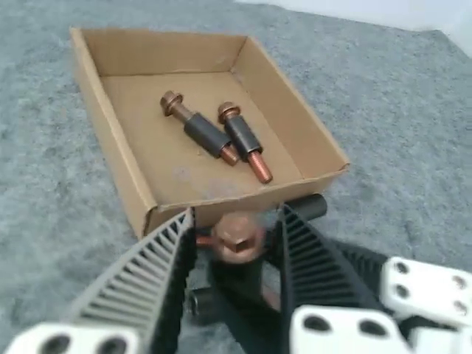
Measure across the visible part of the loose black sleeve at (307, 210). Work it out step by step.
True span: about 1.6 cm
Opposite edges: (303, 197), (311, 219)
Apparent span = sqrt((311 - 303)^2 + (219 - 197)^2) = 23 px
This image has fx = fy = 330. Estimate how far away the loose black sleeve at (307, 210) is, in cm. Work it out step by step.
Distance = focal length * true span / apparent span = 330 * 1.6 / 23 = 23.0 cm
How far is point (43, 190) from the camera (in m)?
0.17
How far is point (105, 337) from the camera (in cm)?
6.9
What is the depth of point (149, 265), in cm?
9.6
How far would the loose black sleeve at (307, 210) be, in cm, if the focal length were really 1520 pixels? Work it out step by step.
Distance = focal length * true span / apparent span = 1520 * 1.6 / 23 = 105.7 cm
